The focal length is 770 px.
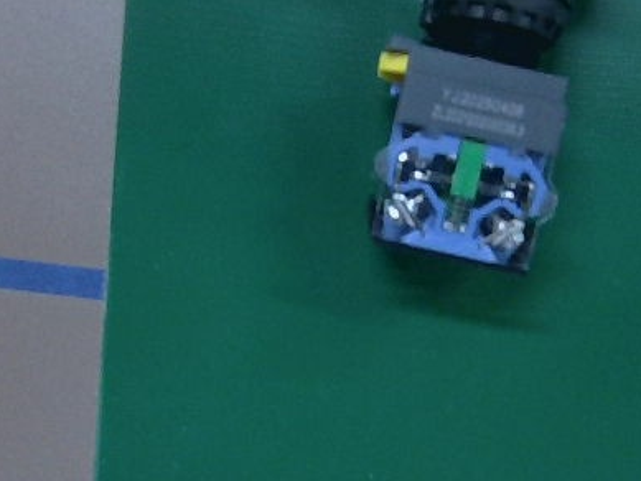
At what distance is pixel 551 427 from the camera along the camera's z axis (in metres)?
0.171

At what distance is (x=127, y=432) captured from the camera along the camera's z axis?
17.8 cm

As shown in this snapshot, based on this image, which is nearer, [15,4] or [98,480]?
[98,480]

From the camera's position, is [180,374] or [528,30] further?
[180,374]

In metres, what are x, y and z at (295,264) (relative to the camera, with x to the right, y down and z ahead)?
(-0.006, 0.005, 0.175)

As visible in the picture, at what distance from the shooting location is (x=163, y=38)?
0.576 ft

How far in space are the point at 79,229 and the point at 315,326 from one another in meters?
0.111

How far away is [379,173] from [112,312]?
0.069m

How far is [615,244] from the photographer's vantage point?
169 millimetres

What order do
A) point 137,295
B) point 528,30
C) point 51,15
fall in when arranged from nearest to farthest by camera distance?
point 528,30, point 137,295, point 51,15

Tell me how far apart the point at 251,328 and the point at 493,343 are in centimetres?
5.6

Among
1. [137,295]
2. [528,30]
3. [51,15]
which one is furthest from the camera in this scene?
[51,15]

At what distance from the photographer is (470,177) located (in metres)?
0.154

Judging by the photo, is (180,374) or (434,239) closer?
(434,239)

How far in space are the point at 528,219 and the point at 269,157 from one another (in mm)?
59

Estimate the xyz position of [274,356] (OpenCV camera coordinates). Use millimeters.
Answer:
(-11, 27, 176)

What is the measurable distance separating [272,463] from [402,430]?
0.031m

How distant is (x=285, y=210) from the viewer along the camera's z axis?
0.175 m

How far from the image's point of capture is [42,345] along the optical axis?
254mm

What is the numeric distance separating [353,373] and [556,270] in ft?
0.169

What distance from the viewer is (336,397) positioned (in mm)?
175

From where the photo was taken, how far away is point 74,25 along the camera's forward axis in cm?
25.0

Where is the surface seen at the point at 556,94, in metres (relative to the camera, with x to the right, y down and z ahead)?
(0.048, -0.029, 0.155)
